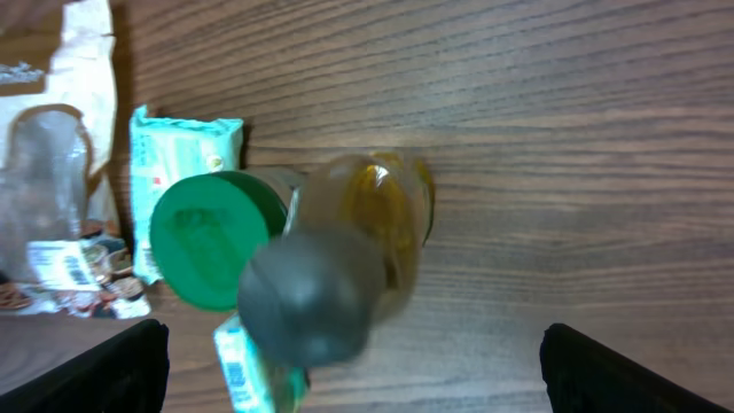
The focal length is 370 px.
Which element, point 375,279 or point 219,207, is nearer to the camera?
point 375,279

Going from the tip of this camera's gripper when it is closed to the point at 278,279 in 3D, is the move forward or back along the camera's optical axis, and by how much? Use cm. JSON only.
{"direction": "back", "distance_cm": 1.9}

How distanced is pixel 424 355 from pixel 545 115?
0.17m

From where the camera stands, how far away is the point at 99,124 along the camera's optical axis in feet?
0.81

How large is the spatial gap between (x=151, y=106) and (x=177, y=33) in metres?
0.05

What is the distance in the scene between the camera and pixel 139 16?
25.8 cm

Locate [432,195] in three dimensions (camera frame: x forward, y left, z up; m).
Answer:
(0.226, -0.042, 0.006)

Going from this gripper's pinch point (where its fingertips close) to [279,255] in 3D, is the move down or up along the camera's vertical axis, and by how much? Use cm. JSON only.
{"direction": "up", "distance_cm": 2.4}

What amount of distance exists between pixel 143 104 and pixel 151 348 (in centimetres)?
23.5

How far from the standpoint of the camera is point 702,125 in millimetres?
194

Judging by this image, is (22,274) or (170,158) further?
(22,274)

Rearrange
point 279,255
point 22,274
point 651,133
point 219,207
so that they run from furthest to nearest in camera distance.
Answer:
1. point 22,274
2. point 651,133
3. point 219,207
4. point 279,255

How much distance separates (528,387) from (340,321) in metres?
0.21

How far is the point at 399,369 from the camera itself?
0.25 meters

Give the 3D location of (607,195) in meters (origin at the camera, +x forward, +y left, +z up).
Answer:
(0.208, -0.137, 0.005)

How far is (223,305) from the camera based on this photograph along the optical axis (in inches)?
6.93

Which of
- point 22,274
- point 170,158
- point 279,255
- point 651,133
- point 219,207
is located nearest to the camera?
point 279,255

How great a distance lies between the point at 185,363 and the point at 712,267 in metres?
0.35

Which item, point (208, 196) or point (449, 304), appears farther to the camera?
point (449, 304)

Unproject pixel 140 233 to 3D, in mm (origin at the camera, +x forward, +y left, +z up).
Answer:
(252, 152, -19)

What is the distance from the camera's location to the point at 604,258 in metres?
0.21

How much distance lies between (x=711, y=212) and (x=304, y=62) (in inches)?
9.72

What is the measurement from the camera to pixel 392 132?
23.0 centimetres

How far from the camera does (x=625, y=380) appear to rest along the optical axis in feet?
0.22

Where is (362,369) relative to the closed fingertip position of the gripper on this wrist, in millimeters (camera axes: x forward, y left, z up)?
(162, 0, -79)

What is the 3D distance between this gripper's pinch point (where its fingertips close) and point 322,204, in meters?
0.04

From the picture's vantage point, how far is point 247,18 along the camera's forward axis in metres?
0.24
